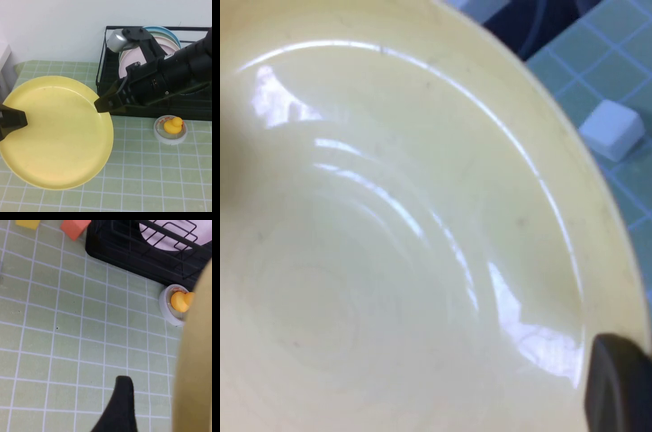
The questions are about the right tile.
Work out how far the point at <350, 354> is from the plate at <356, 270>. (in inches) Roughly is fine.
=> 1
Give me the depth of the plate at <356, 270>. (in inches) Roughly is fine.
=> 6
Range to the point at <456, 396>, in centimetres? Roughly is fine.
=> 15
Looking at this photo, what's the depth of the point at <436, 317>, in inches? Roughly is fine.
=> 6
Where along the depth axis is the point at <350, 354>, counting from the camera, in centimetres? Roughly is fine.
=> 16
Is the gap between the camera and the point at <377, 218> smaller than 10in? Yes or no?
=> yes
